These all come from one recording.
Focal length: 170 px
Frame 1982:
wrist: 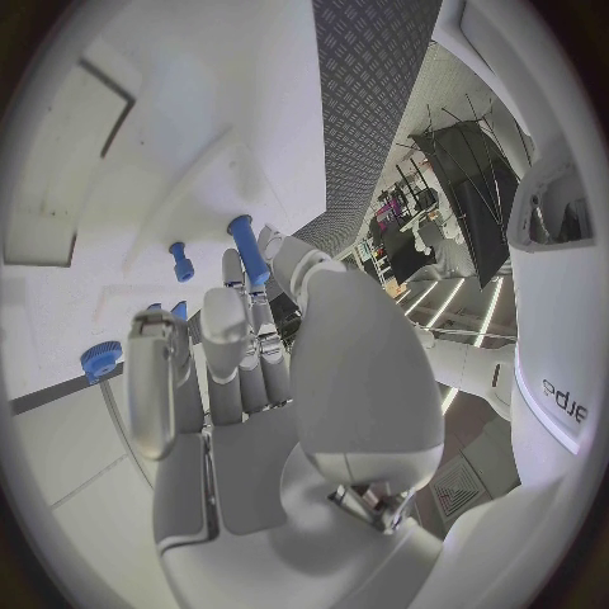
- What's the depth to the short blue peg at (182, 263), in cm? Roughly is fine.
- 10 cm
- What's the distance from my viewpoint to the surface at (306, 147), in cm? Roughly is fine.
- 10 cm
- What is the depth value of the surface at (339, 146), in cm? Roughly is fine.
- 12 cm
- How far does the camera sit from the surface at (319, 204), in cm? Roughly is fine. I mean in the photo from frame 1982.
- 19 cm
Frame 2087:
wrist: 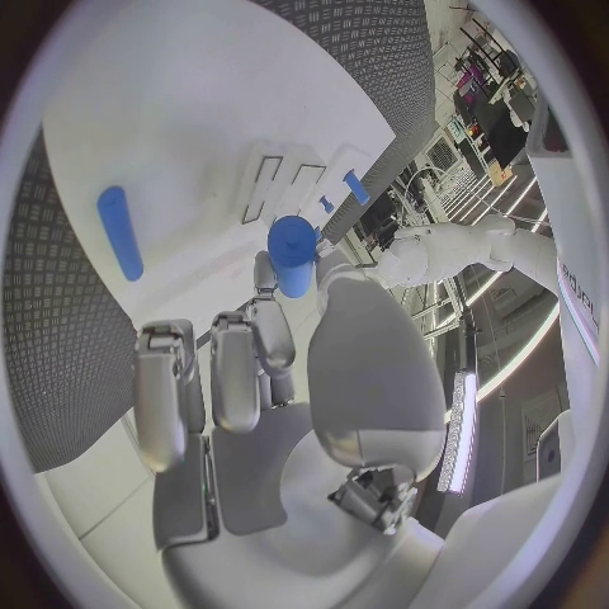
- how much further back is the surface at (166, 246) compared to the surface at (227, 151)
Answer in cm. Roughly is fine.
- 2 cm
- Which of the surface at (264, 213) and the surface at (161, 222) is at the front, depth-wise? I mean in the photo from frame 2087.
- the surface at (161, 222)
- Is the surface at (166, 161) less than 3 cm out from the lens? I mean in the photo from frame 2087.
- no
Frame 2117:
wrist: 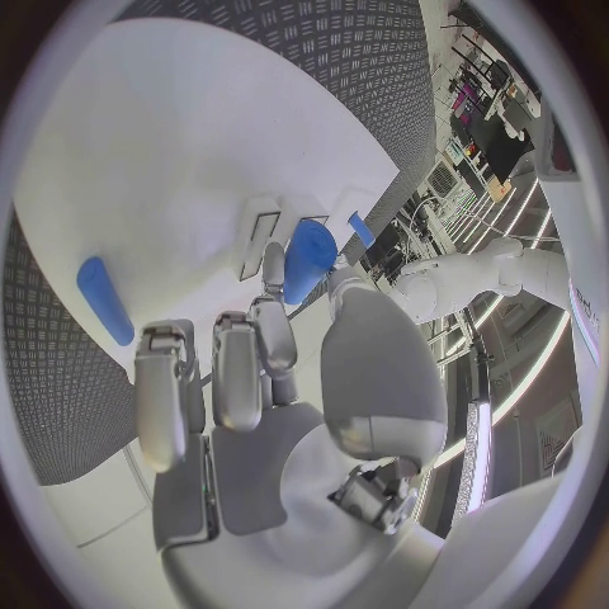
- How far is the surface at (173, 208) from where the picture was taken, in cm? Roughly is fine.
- 7 cm
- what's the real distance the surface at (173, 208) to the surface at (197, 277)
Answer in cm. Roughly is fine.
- 5 cm
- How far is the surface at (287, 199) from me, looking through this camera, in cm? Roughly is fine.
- 12 cm
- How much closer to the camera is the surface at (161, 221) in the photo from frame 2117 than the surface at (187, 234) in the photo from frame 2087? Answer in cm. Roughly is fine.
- 5 cm
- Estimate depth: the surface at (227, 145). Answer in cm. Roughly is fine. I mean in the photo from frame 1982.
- 7 cm
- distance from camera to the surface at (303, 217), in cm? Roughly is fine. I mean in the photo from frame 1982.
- 20 cm
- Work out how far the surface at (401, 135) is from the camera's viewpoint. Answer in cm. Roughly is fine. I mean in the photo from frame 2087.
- 23 cm
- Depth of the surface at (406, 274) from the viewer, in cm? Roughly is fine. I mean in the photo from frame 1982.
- 239 cm
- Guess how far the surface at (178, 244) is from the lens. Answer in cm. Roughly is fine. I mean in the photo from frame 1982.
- 10 cm
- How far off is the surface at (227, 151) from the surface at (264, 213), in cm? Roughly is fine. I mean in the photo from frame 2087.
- 6 cm
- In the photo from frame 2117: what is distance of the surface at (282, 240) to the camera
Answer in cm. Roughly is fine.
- 13 cm
